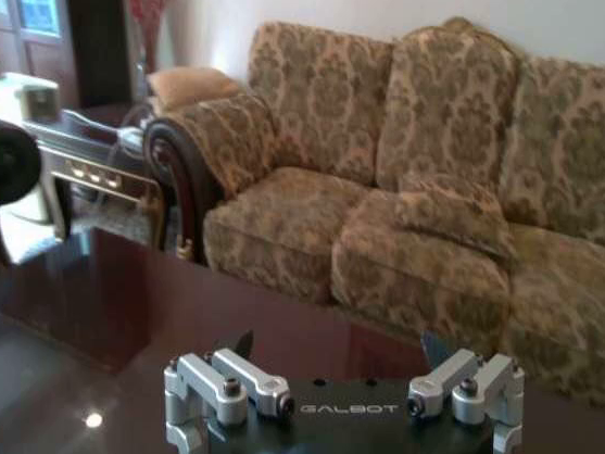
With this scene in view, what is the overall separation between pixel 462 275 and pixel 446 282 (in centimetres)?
5.7

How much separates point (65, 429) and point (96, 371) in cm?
10.1

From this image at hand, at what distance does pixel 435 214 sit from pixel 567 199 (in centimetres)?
64.0

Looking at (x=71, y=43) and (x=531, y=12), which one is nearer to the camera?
(x=531, y=12)

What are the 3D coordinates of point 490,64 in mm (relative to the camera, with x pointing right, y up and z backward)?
(806, 522, -1461)

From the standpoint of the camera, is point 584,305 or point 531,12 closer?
point 584,305

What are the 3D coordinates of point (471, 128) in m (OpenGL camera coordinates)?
(0.747, 0.325, -1.509)

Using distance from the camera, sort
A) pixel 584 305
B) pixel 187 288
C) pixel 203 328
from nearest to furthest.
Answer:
pixel 203 328 < pixel 187 288 < pixel 584 305

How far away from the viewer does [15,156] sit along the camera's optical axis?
47.58 inches

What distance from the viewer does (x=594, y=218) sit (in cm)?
135.9

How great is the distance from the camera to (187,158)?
140.1 cm

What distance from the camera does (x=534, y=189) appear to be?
1.43 m

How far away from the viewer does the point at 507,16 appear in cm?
162.1

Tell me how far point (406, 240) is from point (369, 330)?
0.47m

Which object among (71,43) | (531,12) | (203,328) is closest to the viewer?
(203,328)

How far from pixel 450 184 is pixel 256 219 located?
29.56 inches

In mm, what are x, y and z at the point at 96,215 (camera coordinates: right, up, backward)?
(-1291, 54, -2262)

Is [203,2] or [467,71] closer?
[467,71]

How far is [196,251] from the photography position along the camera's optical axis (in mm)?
1494

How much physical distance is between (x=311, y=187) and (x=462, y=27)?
910mm

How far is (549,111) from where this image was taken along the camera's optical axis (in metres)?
1.39

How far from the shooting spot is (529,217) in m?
1.45

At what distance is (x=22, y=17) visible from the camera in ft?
7.52
